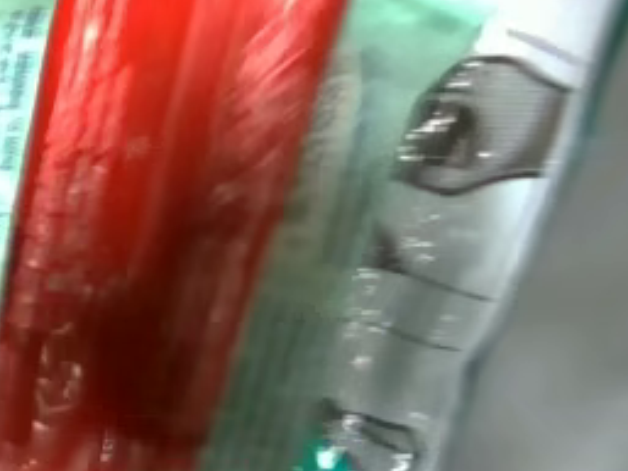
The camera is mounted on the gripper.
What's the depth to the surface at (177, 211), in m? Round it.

The depth is 0.10 meters.

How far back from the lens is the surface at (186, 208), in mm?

Depth: 101 millimeters.

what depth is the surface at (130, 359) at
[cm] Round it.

I'd say 10 centimeters.

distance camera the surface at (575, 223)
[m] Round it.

Around 0.14 meters.

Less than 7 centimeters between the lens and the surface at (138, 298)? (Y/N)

N

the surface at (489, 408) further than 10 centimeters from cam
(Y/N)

Y

